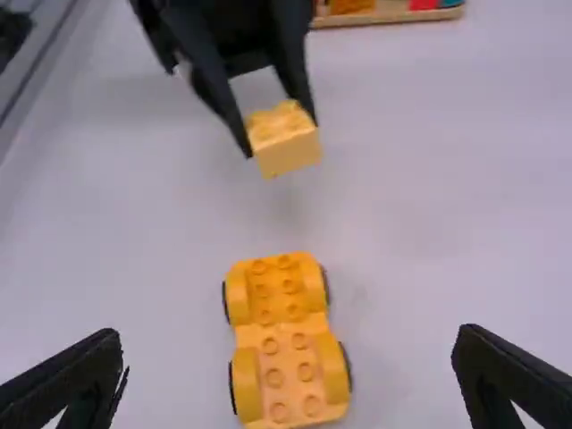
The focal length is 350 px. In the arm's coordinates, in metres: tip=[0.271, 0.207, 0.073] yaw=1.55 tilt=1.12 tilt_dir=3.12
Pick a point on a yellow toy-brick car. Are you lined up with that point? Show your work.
Yellow toy-brick car: at (289, 366)
Going straight down, the gripper lands at: (294, 410)
Offset right in the picture ≈ -0.002 m
Offset up in the picture ≈ 0.020 m
Picture right, in the arm's axes = (cos(yaw), sin(yaw)) = (cos(1.55), sin(1.55)) = (0.021, 1.000)
Picture up, in the arm's axes = (-sin(yaw), cos(yaw)) = (-1.000, 0.021)
Move = offset right * picture right + offset up * picture up = -0.002 * (0.021, 1.000) + 0.020 * (-1.000, 0.021) = (-0.020, -0.002) m
Goal = tip + move = (0.271, 0.207) + (-0.020, -0.002) = (0.251, 0.205) m
Distance to move = sqrt((-0.020)^2 + (-0.002)^2) = 0.02010 m
Lined up (within 0.02 m)? 0.02010 >= 0.02, so no
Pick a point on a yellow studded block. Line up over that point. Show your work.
Yellow studded block: at (282, 133)
Going straight down, the gripper lands at: (294, 410)
Offset right in the picture ≈ -0.003 m
Offset up in the picture ≈ 0.105 m
Picture right, in the arm's axes = (cos(yaw), sin(yaw)) = (cos(1.55), sin(1.55)) = (0.021, 1.000)
Picture up, in the arm's axes = (-sin(yaw), cos(yaw)) = (-1.000, 0.021)
Move = offset right * picture right + offset up * picture up = -0.003 * (0.021, 1.000) + 0.105 * (-1.000, 0.021) = (-0.105, -0.001) m
Goal = tip + move = (0.271, 0.207) + (-0.105, -0.001) = (0.166, 0.206) m
Distance to move = sqrt((-0.105)^2 + (-0.001)^2) = 0.105 m
Lined up to begin with (within 0.02 m)? 0.105 >= 0.02, so no
